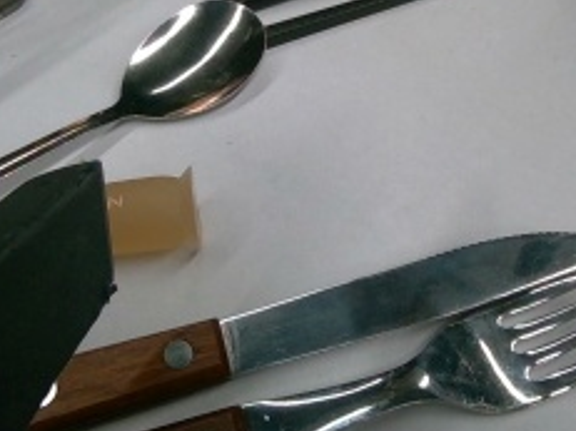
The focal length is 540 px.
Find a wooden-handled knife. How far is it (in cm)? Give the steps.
Location: (377, 305)
Edges: (300, 297), (316, 350)
Size in pixels = sqrt((316 - 300)^2 + (350 - 297)^2) = 55 px
Real size: about 1.2 cm
Distance from the camera = focal length * real size / size in pixels = 540 * 1.2 / 55 = 11.8 cm
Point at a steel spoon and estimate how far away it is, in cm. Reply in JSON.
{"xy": [195, 58], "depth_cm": 16.9}
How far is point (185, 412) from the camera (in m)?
0.11
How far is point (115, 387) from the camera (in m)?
0.11
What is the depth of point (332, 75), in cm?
18.3
